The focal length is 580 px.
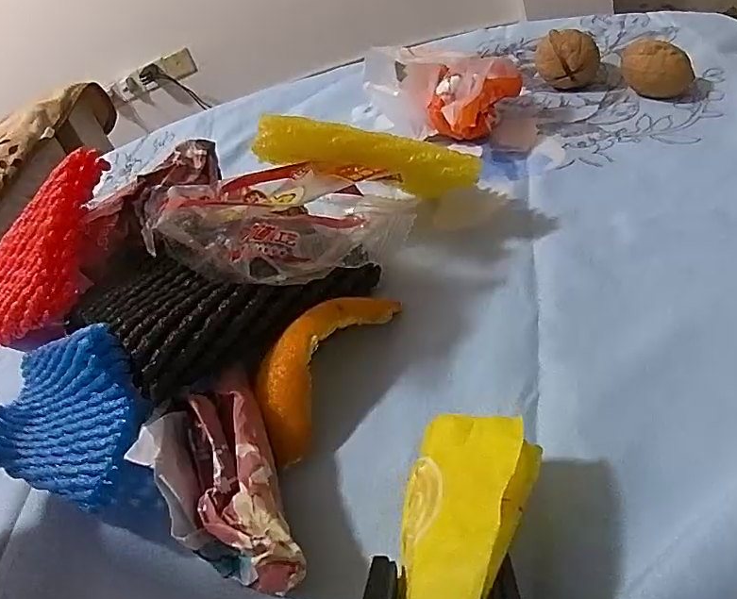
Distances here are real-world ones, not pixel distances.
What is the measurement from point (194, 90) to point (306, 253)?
178.8 cm

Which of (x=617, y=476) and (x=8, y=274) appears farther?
(x=8, y=274)

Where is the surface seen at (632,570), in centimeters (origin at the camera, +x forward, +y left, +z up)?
(11.0, -5.9, -5.9)

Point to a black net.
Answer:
(222, 317)

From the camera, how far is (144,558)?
0.520 feet

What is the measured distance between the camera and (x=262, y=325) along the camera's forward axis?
17.6cm

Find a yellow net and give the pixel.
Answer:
(368, 161)

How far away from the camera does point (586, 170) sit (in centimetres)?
22.8

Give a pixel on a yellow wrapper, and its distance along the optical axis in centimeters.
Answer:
[458, 543], 9.8 centimeters

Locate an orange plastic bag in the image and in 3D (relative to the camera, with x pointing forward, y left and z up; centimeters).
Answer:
[467,91], at (24.7, -4.1, 9.5)

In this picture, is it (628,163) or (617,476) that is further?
(628,163)

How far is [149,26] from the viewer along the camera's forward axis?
5.172 ft

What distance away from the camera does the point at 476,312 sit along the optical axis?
0.615 ft

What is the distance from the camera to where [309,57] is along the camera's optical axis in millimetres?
1697

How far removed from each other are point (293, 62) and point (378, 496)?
177.0 cm

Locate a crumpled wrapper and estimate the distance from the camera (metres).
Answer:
(241, 487), 0.141 metres

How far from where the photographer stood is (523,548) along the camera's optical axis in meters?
0.124

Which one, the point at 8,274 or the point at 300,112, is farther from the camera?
the point at 300,112

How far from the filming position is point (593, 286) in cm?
18.0

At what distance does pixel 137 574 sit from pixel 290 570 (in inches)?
2.60

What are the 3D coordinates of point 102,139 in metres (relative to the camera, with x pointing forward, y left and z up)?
(1.040, 0.525, 0.338)

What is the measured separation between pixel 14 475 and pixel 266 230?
0.416 feet
